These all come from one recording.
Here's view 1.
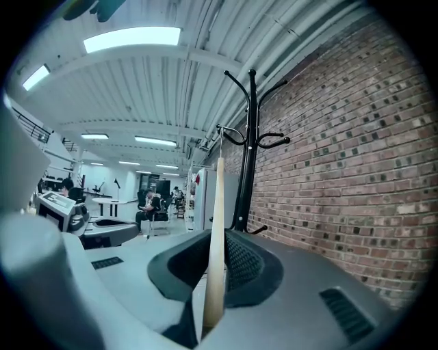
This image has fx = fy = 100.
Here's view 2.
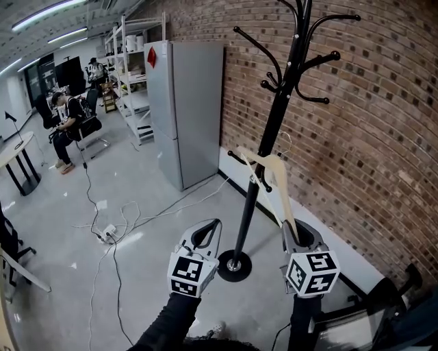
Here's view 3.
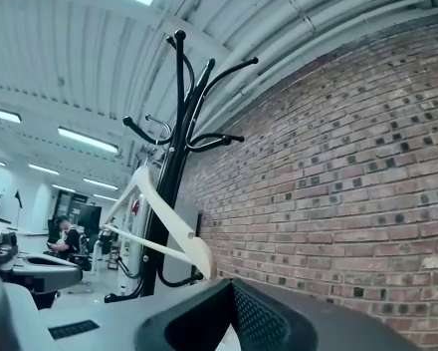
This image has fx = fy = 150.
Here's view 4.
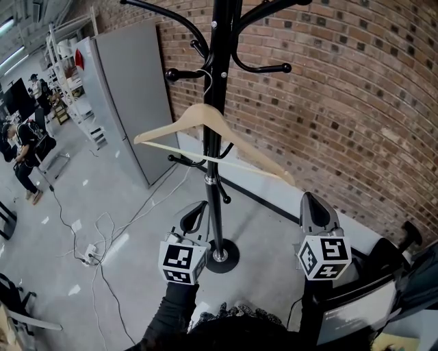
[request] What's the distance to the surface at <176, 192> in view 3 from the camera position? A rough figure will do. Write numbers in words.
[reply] thirty-five centimetres
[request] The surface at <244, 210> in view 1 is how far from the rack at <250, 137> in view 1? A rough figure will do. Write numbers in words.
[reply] twenty-six centimetres
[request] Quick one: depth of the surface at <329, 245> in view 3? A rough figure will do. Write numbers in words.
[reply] fifty centimetres
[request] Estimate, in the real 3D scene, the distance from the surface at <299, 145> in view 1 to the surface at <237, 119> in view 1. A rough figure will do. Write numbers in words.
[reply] one hundred thirty-four centimetres
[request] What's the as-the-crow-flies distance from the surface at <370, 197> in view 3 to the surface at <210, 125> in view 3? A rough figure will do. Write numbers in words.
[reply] one hundred seventy-four centimetres
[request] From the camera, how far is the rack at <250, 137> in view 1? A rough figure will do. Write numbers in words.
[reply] thirty-five centimetres
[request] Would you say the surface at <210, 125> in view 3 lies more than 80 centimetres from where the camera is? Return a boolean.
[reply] true
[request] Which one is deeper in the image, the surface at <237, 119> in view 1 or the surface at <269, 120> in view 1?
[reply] the surface at <237, 119> in view 1
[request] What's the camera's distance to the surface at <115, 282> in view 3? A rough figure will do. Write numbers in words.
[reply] two hundred twenty-two centimetres
